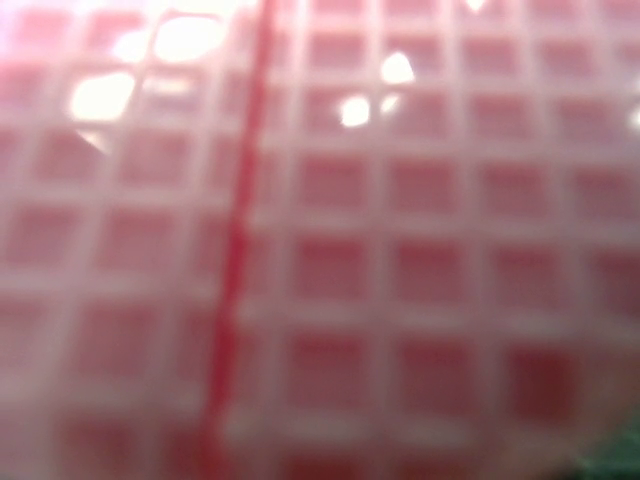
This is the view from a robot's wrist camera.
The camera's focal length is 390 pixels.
Please tell me the depth of point <472, 453> as seen from the camera. Roughly is fine. about 2 cm
What's the depth to point <528, 425>? Roughly is fine. about 2 cm
What's the camera depth reading for point <479, 428>? Roughly is fine. about 2 cm
